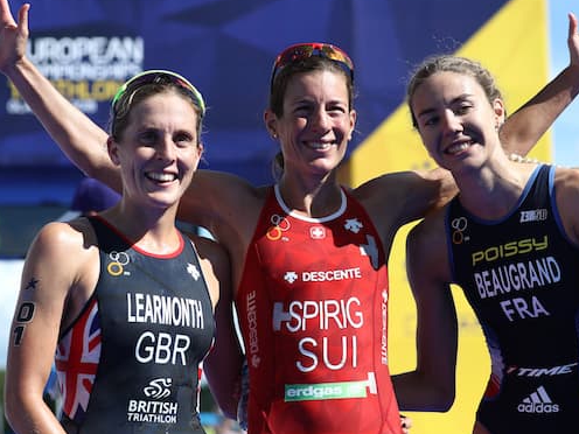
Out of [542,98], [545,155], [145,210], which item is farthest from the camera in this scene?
[545,155]

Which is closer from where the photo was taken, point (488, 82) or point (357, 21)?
point (488, 82)

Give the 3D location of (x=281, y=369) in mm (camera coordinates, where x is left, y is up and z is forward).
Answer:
(28, -563, 3757)

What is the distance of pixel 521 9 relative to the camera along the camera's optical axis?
977 cm

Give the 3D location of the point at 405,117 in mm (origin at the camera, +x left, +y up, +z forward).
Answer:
(-1094, 940, 9574)

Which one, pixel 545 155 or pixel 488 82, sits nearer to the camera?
pixel 488 82

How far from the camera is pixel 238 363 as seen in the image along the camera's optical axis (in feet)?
13.4

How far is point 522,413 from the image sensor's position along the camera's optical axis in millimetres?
4030

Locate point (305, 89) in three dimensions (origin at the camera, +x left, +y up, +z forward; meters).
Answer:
(-0.06, 0.49, 3.86)

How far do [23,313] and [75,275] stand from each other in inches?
7.9

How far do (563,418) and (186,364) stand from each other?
153 centimetres

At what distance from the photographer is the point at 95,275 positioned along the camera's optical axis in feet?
11.0

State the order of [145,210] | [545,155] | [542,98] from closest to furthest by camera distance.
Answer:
[145,210] → [542,98] → [545,155]

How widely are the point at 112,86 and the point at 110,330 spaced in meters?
6.84

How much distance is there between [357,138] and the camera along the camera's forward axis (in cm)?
941

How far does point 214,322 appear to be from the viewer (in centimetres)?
358

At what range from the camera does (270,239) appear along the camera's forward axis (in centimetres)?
388

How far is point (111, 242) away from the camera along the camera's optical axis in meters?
3.45

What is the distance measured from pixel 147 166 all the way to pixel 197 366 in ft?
2.33

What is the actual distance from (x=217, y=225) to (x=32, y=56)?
21.3ft

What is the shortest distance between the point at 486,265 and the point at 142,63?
651 cm

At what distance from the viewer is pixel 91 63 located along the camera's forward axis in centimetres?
989
